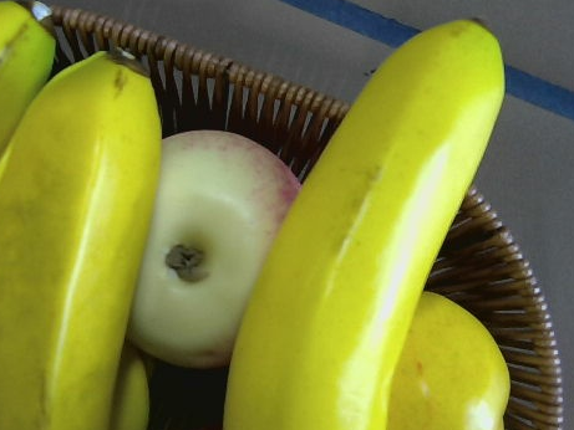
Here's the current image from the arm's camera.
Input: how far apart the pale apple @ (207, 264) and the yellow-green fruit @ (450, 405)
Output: ~81 mm
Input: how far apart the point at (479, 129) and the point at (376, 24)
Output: ~95 mm
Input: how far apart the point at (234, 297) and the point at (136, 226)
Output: ~37 mm
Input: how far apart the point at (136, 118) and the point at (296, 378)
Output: ~80 mm
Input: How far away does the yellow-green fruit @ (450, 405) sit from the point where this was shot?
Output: ~166 mm
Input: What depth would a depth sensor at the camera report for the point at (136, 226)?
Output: ~153 mm
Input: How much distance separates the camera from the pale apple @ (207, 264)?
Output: ~171 mm
